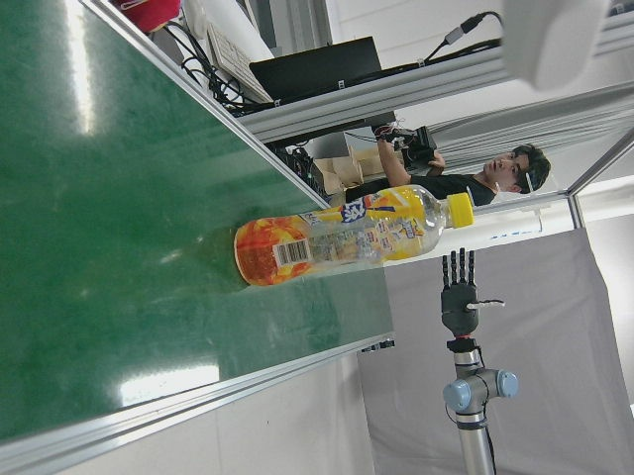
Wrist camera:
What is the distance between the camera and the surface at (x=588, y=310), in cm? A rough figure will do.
162 centimeters

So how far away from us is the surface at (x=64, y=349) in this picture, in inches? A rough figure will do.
8 inches

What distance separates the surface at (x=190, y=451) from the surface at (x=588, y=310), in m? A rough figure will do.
1.50 meters

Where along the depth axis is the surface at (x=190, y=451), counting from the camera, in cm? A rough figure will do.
66 centimeters

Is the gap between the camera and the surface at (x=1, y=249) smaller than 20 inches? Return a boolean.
true

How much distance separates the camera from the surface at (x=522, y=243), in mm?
1714 millimeters

